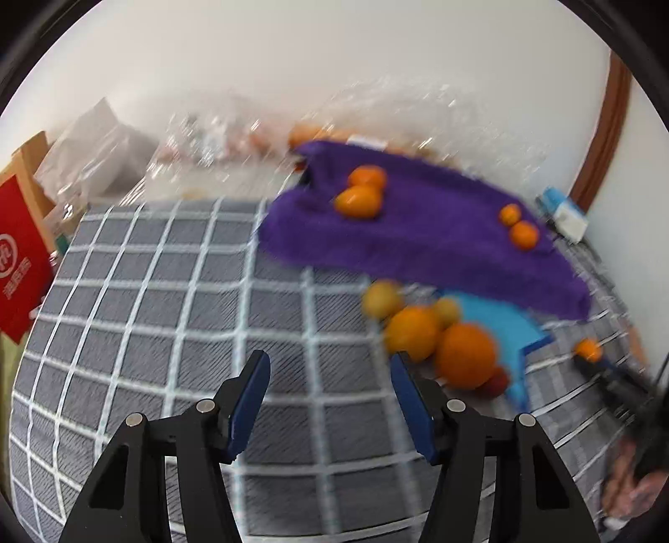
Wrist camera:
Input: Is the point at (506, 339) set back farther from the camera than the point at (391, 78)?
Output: No
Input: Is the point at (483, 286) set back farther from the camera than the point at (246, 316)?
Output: Yes
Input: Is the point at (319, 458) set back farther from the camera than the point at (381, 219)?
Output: No
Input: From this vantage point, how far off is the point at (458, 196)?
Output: 315 mm
